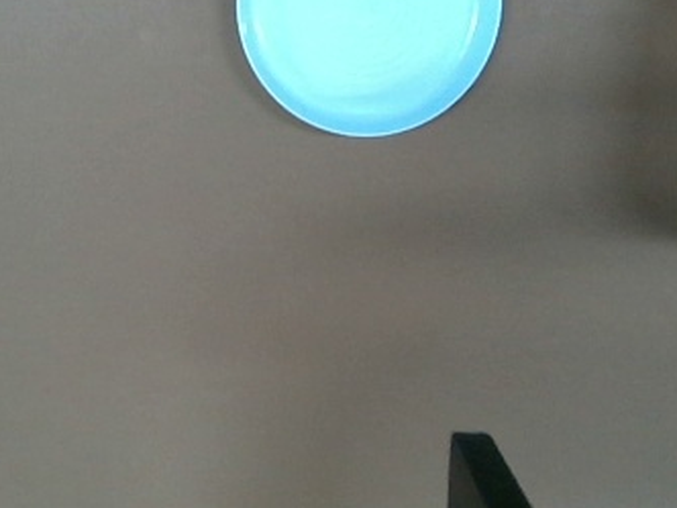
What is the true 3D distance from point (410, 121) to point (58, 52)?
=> The distance is about 26.2 cm.
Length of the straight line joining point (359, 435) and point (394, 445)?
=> About 3.0 cm.
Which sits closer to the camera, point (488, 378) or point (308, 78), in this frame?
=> Point (308, 78), it seems.
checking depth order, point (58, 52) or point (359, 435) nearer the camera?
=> Point (58, 52) is the nearer one.
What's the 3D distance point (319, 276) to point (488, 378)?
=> My estimate is 16.2 cm.
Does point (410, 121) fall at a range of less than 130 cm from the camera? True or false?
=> true
